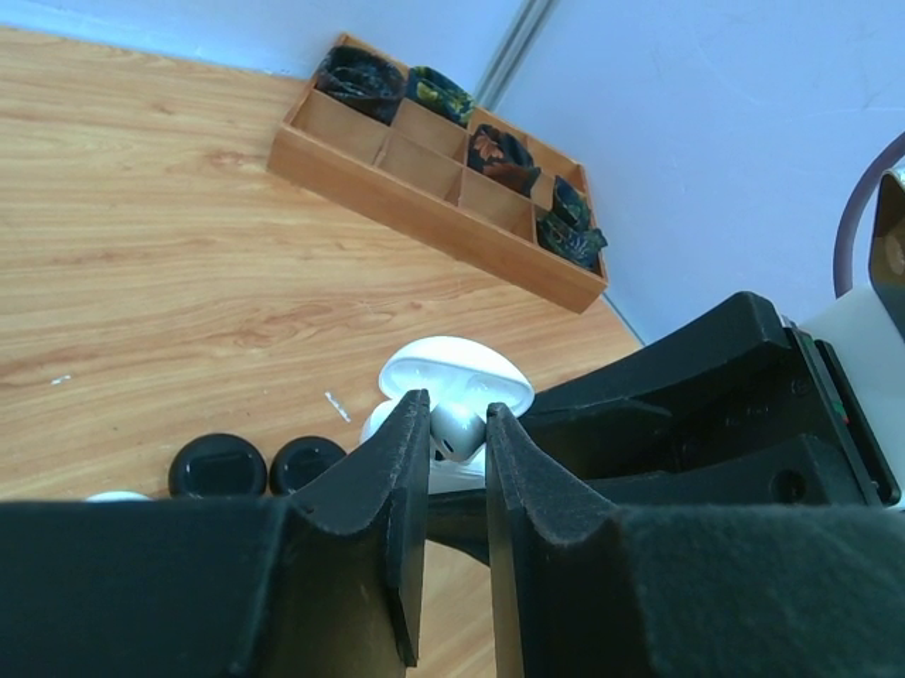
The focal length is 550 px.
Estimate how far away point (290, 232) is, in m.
0.459
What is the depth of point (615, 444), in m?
0.183
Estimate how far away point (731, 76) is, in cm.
59.4
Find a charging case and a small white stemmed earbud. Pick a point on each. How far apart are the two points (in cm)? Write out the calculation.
Charging case: at (460, 370), depth ≈ 16.0 cm
Small white stemmed earbud: at (457, 427), depth ≈ 14.2 cm
Offset across the image ≈ 1.4 cm
Depth offset = 16.0 − 14.2 = 1.8 cm
Straight-line distance = √(offset across the image² + depth offset²) = √(1.4² + 1.8²) = 2.3 cm
